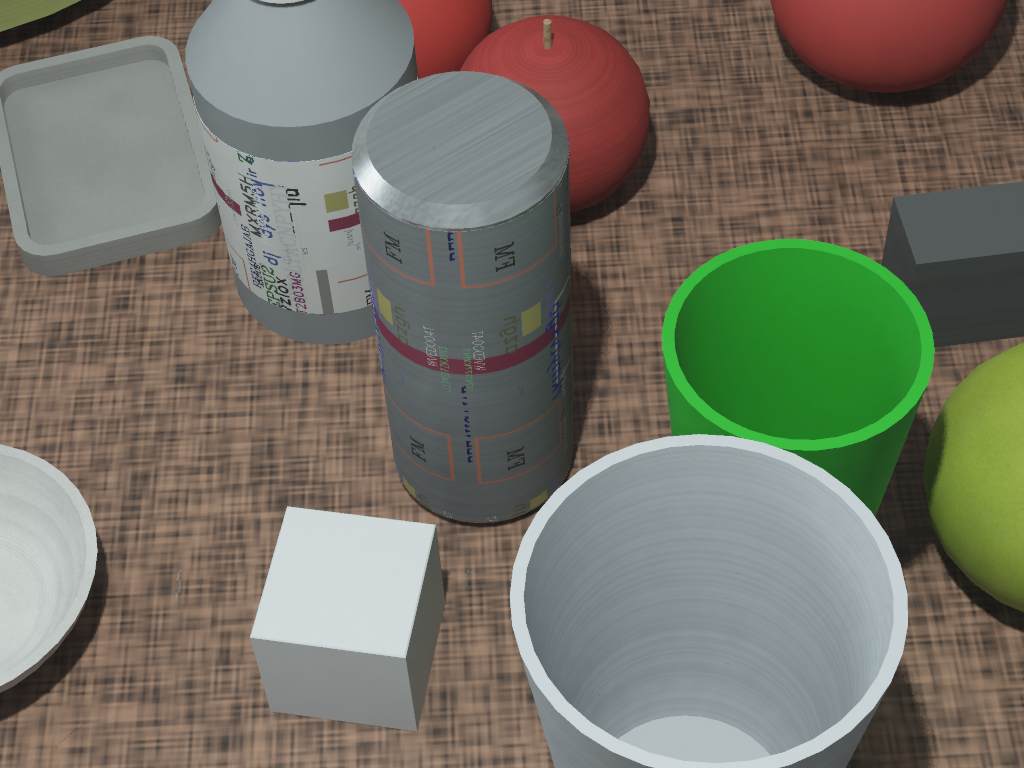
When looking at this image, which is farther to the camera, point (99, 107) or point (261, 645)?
point (99, 107)

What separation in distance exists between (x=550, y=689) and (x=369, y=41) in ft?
0.681

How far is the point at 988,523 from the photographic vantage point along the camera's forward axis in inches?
19.53

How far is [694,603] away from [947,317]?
0.152m

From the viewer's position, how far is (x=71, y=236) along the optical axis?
63.0 cm

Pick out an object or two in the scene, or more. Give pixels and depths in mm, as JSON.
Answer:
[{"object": "can", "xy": [471, 289], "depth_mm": 473}]

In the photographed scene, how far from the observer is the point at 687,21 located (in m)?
0.686

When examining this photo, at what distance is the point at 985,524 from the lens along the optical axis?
1.631ft

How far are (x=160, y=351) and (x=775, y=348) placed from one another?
202 millimetres

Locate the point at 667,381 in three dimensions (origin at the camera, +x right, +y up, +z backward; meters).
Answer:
(0.038, 0.001, -0.470)

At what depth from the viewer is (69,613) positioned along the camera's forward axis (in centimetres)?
51.6

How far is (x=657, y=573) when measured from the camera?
47.1cm

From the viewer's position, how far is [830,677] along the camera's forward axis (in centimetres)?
46.1

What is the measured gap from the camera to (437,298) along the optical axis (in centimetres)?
47.7

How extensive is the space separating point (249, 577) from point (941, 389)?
214 millimetres

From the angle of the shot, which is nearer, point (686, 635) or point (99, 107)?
point (686, 635)

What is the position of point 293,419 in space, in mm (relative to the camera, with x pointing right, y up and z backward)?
(-66, -11, -585)

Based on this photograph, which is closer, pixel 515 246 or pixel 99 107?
pixel 515 246
